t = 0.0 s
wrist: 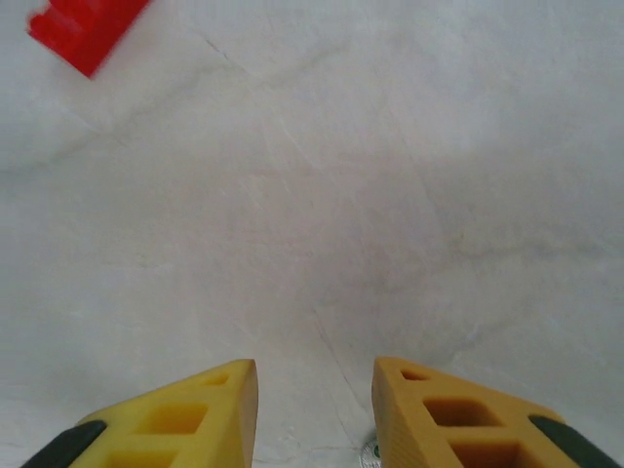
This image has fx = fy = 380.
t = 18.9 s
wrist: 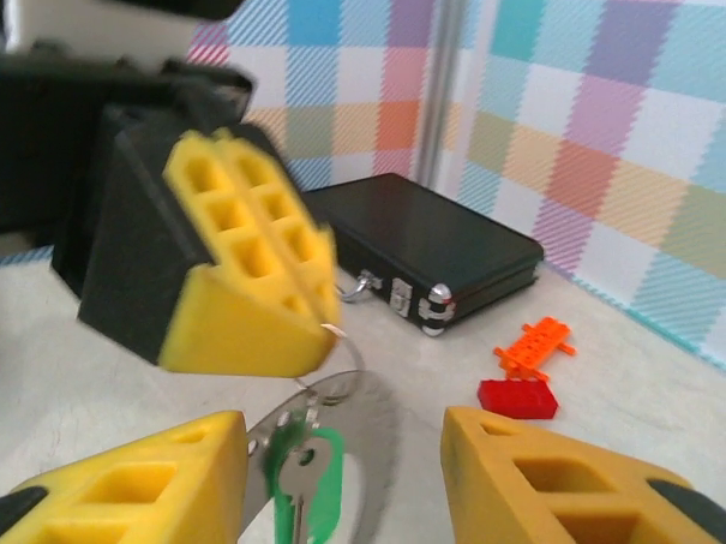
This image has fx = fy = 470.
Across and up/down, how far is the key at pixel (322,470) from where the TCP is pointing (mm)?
The sideways and vertical offset from the gripper's axis to the key at pixel (322,470) is 5 mm to the left and 30 mm down.
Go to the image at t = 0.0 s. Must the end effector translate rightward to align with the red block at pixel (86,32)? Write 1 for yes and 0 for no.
0
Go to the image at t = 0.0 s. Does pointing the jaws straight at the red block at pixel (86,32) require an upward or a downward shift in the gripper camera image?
For the jaws to point directly at the red block at pixel (86,32), the camera frame direction is up.
